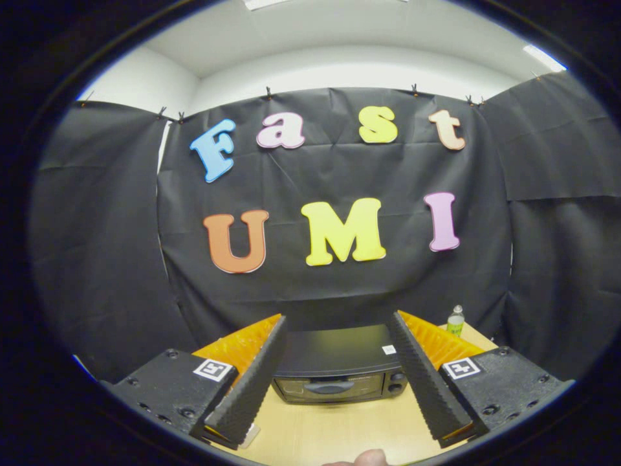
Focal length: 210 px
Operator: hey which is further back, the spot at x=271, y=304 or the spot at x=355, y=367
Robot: the spot at x=271, y=304
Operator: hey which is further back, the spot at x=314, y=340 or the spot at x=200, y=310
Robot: the spot at x=200, y=310
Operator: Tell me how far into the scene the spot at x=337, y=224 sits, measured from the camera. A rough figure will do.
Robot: about 0.87 m
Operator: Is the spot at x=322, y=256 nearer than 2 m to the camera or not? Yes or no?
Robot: yes
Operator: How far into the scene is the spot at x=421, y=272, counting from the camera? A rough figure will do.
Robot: about 0.81 m
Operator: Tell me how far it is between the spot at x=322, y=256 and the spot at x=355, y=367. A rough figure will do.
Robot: about 0.55 m
